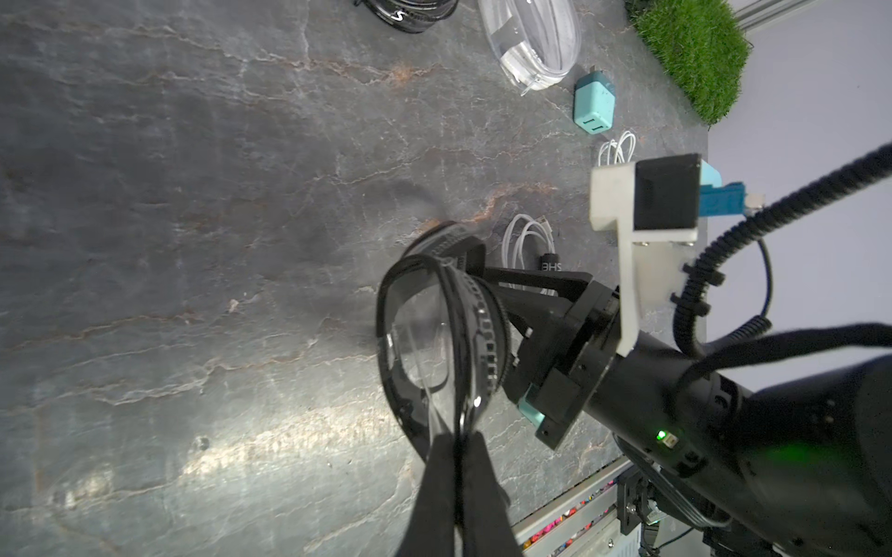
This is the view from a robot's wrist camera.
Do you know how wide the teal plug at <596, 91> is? 4.3 centimetres
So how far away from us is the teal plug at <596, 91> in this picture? 32.5 centimetres
